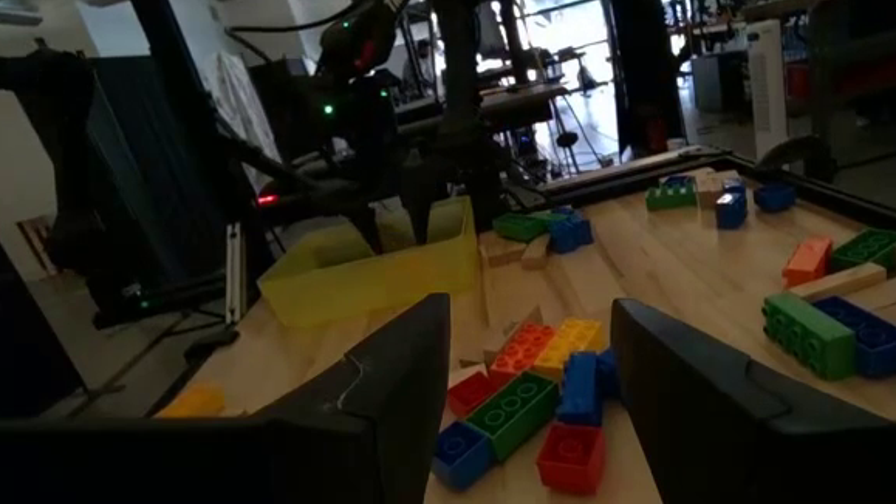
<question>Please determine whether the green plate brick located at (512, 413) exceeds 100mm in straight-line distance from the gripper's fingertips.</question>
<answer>Yes</answer>
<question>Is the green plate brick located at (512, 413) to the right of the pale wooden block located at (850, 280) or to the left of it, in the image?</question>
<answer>Left</answer>
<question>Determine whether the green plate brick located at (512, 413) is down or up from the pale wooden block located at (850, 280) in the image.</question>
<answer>Down</answer>
